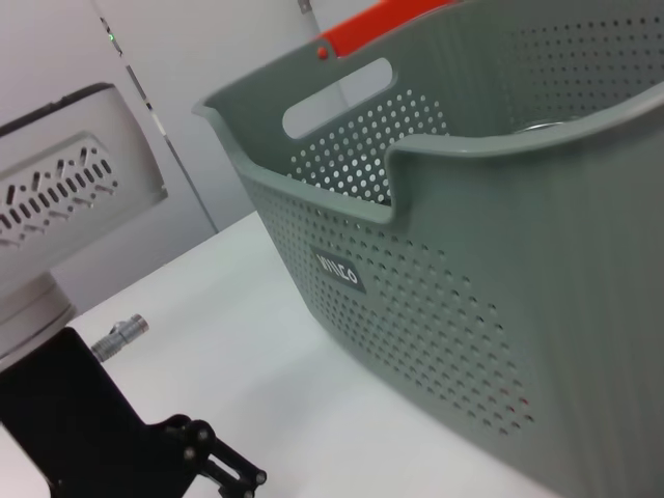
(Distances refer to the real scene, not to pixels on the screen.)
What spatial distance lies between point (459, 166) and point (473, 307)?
7.3 centimetres

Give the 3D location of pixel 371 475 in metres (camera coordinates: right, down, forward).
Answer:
(0.019, 0.127, 0.357)

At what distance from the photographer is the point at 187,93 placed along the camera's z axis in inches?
31.05

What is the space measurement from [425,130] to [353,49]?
9.7 cm

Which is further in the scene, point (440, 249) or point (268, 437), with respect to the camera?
point (268, 437)

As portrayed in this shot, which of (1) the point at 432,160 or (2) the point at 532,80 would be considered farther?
(2) the point at 532,80

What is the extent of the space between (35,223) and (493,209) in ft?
0.552

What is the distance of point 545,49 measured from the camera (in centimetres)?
47.8

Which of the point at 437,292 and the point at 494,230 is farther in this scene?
the point at 437,292

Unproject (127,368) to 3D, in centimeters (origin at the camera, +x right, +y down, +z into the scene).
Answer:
(-18.9, 10.5, 56.7)

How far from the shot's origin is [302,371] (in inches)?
18.16

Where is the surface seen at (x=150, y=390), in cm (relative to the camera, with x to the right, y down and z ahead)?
(-15.4, 11.4, 52.0)

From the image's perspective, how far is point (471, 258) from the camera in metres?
0.235

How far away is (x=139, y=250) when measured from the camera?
2.733ft

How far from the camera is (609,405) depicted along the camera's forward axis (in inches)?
9.44

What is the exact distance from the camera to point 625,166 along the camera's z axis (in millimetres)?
180

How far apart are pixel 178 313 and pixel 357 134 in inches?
9.90

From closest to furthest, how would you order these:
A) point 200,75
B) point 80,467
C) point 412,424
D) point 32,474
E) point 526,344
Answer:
point 526,344, point 80,467, point 412,424, point 32,474, point 200,75

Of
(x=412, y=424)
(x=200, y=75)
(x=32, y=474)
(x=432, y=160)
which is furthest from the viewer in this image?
(x=200, y=75)

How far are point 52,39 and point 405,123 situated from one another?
43.6 centimetres

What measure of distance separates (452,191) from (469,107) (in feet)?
1.163

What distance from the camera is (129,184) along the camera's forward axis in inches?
9.99

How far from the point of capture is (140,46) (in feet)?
2.462
